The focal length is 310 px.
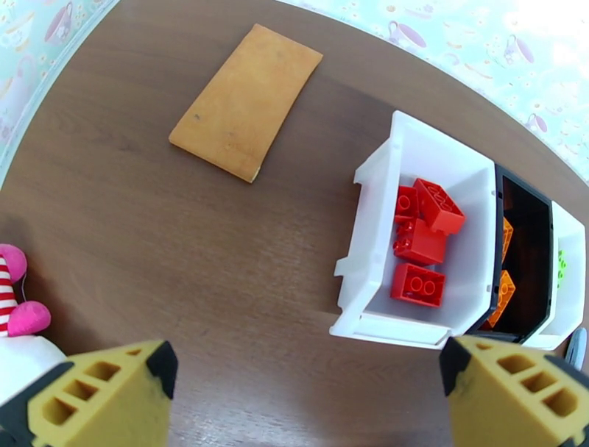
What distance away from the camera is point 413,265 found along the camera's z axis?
0.858ft

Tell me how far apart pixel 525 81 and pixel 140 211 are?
56.4 centimetres

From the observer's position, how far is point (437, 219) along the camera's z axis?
0.251 metres

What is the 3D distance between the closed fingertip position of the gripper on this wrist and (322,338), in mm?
174

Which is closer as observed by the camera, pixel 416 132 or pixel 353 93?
pixel 416 132

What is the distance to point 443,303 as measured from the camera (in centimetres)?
26.2

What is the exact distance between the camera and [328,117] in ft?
1.018

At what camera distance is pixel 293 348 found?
24.4 cm

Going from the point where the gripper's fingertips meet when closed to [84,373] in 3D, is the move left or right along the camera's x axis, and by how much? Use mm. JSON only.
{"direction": "left", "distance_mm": 61}

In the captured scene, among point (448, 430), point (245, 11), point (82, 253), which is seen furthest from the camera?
point (245, 11)

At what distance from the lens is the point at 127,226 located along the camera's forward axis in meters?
0.234

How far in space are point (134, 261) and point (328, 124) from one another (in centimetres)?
22.7

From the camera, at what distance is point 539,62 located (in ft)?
1.035

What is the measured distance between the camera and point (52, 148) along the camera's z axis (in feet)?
0.743

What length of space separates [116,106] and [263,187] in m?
0.177

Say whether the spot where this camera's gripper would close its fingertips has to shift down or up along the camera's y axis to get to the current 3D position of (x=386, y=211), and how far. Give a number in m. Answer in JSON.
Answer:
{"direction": "up", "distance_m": 0.050}

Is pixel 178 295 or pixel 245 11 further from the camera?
pixel 245 11

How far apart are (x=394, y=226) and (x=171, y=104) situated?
0.250 metres

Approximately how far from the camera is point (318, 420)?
9.07 inches

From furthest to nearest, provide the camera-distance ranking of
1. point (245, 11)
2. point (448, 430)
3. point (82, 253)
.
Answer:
point (245, 11), point (448, 430), point (82, 253)

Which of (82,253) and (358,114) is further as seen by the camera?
(358,114)

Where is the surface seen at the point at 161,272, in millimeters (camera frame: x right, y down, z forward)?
(-115, 48, 233)

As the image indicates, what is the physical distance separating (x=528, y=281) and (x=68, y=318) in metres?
0.479

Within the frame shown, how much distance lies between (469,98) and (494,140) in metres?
0.074

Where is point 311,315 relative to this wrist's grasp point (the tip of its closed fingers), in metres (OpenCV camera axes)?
(0.006, 0.039, 0.165)

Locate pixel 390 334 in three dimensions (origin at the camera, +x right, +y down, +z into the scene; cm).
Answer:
(7.2, 9.8, 23.0)

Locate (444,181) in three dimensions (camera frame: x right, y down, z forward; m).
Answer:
(0.147, -0.033, 0.293)
